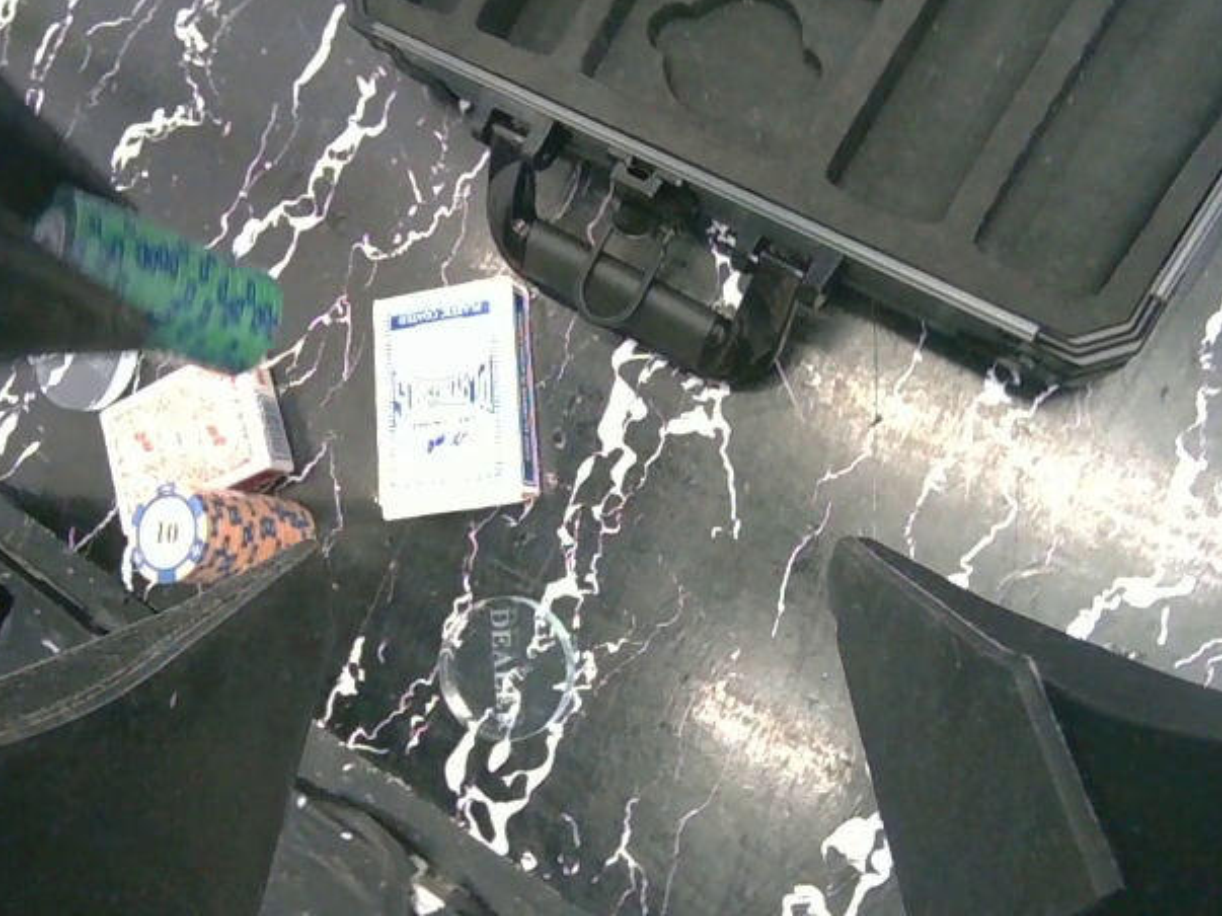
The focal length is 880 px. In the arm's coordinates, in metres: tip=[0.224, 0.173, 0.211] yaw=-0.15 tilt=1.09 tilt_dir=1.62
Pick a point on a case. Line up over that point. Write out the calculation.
Case: pixel (965, 120)
Where the gripper would land: (754, 570)
Offset right in the picture ≈ 0.084 m
Offset up in the picture ≈ 0.146 m
Picture right, in the arm's axes = (cos(yaw), sin(yaw)) = (cos(-0.15), sin(-0.15)) = (0.989, -0.149)
Picture up, in the arm's axes = (-sin(yaw), cos(yaw)) = (0.149, 0.989)
Move = offset right × picture right + offset up × picture up = 0.084 × (0.989, -0.149) + 0.146 × (0.149, 0.989) = (0.105, 0.132) m
Goal = tip + move = (0.224, 0.173) + (0.105, 0.132) = (0.329, 0.305) m
Distance to move = √(0.105² + 0.132²) = 0.169 m
Already lined up (within 0.02 m)? 0.169 ≥ 0.02, so no
